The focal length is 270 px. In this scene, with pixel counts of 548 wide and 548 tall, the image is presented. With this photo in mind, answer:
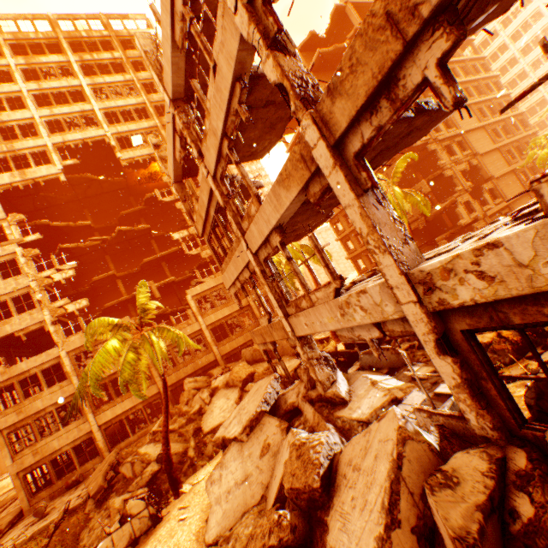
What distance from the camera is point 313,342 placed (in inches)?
346

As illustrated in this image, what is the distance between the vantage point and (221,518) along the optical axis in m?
7.26

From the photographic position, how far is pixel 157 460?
1384 cm

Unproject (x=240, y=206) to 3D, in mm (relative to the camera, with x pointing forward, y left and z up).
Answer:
(9094, 1123, 2231)

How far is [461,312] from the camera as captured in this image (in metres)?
3.84

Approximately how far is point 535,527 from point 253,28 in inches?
312

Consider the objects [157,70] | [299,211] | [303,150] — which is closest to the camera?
[303,150]

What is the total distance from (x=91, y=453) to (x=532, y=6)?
84.9 meters

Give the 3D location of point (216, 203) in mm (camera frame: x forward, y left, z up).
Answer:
(10406, 2195, 2683)

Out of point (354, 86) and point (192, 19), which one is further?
point (192, 19)

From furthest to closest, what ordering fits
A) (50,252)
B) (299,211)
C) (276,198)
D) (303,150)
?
(50,252), (299,211), (276,198), (303,150)

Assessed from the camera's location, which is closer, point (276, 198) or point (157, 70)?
point (276, 198)

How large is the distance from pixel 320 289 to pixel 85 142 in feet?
101

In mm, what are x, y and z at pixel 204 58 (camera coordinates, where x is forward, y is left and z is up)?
(8945, 2278, 7030)

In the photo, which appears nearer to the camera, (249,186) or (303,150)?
(303,150)

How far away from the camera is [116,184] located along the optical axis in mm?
29781

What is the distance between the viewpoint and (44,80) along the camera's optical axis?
2636cm

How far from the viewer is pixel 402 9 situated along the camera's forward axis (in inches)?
114

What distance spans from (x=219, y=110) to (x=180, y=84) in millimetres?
3485

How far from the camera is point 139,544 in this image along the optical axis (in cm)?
861

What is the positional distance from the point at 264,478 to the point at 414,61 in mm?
9371

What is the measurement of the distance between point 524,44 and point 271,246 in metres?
67.9

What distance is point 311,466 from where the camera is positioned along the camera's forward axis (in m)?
5.33
